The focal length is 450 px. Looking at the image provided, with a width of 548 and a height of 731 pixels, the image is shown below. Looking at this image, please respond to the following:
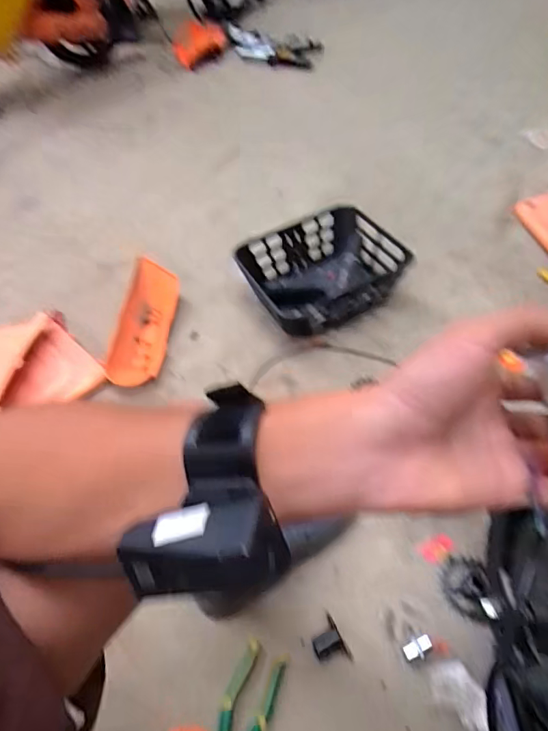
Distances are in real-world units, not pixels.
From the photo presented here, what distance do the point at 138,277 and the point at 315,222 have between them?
1.396 ft

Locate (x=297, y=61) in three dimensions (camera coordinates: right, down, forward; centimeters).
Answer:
(10.2, -129.7, 195.9)

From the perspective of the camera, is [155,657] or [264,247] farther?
[264,247]

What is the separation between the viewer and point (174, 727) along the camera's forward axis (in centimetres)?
56.4

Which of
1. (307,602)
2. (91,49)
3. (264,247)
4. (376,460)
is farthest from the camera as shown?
(91,49)

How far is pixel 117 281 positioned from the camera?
1078 millimetres

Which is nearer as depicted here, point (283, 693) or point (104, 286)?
point (283, 693)

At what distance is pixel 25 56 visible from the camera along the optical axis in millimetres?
2222

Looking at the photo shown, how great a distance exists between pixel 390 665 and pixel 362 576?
11.4 cm

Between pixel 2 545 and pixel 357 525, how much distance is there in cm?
56.5

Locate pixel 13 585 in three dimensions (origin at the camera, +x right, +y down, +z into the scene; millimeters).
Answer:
(-158, 134, 274)

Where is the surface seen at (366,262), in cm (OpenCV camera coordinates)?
(21.0, -23.2, 102.0)

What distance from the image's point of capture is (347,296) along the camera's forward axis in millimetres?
914

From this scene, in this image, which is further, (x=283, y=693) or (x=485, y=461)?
(x=283, y=693)

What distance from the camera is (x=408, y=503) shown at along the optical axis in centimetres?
19.8

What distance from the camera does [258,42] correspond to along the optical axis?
6.757 feet

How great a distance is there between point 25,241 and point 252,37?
1476mm

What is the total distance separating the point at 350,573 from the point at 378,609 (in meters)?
0.060

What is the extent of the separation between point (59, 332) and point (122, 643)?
0.633 metres

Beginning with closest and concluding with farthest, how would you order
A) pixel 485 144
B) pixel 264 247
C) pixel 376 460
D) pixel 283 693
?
pixel 376 460
pixel 283 693
pixel 264 247
pixel 485 144

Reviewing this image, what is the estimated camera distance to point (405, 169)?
1490 mm

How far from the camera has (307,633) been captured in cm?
60.7

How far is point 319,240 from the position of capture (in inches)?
42.48
